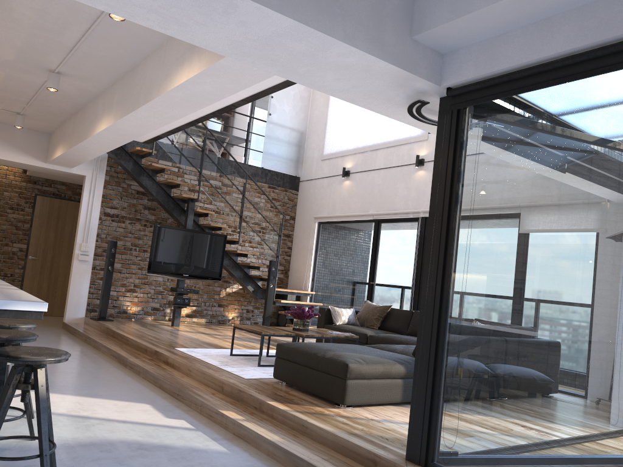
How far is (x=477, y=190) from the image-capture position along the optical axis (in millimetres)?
2866

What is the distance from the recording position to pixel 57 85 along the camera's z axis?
522 centimetres

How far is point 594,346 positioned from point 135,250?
7.65m

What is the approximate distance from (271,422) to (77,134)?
4.46 meters

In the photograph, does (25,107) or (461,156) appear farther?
(25,107)

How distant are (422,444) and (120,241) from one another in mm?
6873

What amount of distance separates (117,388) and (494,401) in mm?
3394

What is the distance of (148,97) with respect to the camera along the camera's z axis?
4.42 meters

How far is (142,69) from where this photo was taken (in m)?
4.66

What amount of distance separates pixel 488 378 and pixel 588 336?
1.79 ft

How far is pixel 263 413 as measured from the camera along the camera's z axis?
13.1 ft

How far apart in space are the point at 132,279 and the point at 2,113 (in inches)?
120

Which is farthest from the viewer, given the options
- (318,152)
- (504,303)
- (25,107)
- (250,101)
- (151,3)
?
(318,152)

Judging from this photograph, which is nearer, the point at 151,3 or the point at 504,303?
the point at 151,3

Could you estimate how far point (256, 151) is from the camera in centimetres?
1017

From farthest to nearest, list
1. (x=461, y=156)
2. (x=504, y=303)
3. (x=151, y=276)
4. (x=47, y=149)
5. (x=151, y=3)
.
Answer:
(x=151, y=276) → (x=47, y=149) → (x=461, y=156) → (x=504, y=303) → (x=151, y=3)

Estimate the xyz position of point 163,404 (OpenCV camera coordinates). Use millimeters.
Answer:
(-1197, 1316, 4358)

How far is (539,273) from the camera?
2519 millimetres

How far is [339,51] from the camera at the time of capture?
2.66m

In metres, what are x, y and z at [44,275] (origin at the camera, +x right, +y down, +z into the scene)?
(-4.74, 0.59, 9.55)

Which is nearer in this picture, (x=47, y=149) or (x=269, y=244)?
(x=47, y=149)

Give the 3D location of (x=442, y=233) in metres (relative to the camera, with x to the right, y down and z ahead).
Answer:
(0.72, -0.04, 2.98)

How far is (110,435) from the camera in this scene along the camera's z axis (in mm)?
3441
